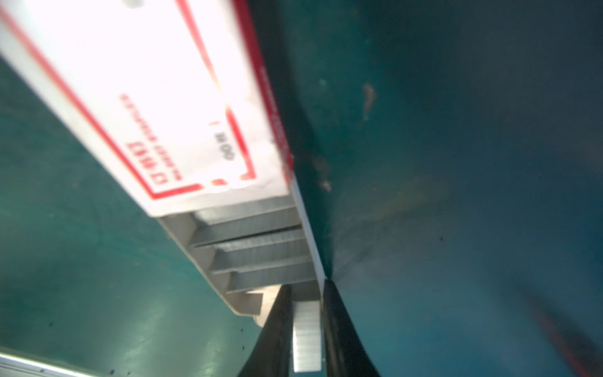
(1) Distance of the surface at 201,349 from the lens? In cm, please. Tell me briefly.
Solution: The camera is separated from the surface at 201,349 by 12.5 cm.
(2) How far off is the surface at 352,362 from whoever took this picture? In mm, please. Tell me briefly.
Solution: Measured from the camera, the surface at 352,362 is 52 mm away.
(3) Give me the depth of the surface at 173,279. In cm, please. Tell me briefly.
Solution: In this image, the depth of the surface at 173,279 is roughly 8.9 cm.
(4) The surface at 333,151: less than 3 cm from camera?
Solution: No
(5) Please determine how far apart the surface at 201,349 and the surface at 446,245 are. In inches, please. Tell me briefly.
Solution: Taking depth into account, the surface at 201,349 and the surface at 446,245 are 5.6 in apart.
